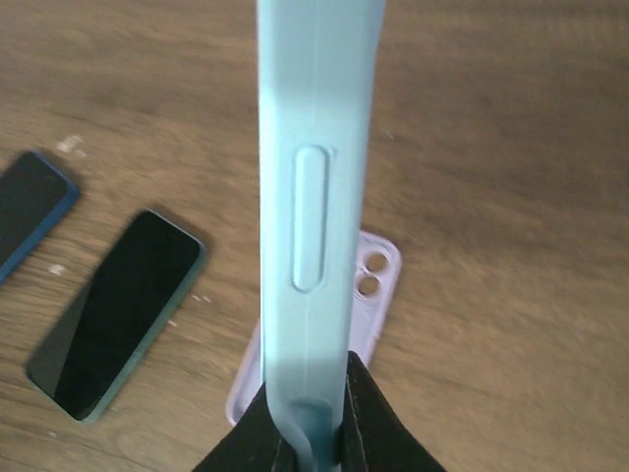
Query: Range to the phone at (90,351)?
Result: Approx. 0.270m
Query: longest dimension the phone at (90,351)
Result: Approx. 0.146m
